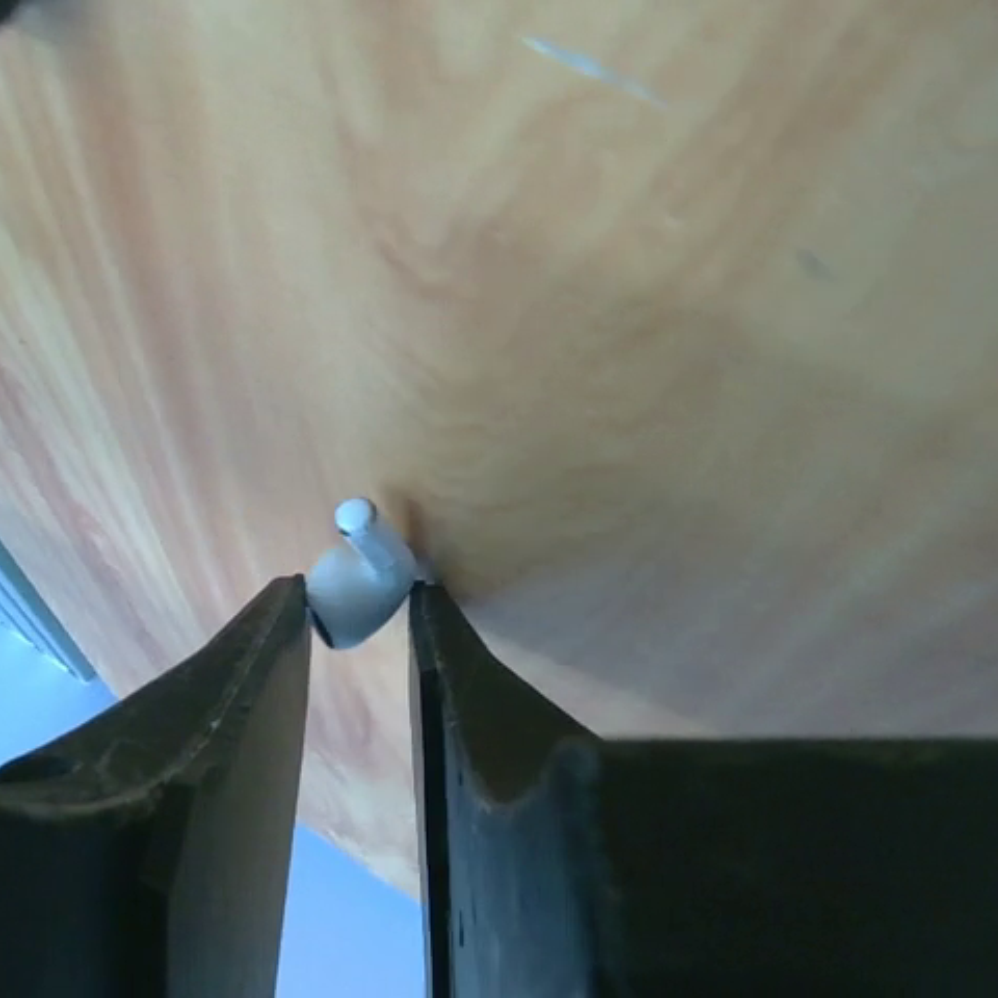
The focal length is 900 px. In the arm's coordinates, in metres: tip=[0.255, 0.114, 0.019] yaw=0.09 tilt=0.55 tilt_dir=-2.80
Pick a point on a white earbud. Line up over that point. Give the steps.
White earbud: at (356, 579)
Going straight down, the gripper lands at: (356, 601)
Gap right in the picture ≈ 0.001 m
Gap up in the picture ≈ 0.010 m
Picture right, in the arm's axes = (cos(yaw), sin(yaw)) = (cos(0.09), sin(0.09)) = (0.996, 0.090)
Picture up, in the arm's axes = (-sin(yaw), cos(yaw)) = (-0.090, 0.996)
Move = gap right × picture right + gap up × picture up = 0.001 × (0.996, 0.090) + 0.010 × (-0.090, 0.996) = (0.000, 0.010) m
Goal = tip + move = (0.255, 0.114) + (0.000, 0.010) = (0.255, 0.124) m
Length of the move = √(0.000² + 0.010²) = 0.010 m
Lined up before moving (within 0.02 m)? 0.010 < 0.02, so yes
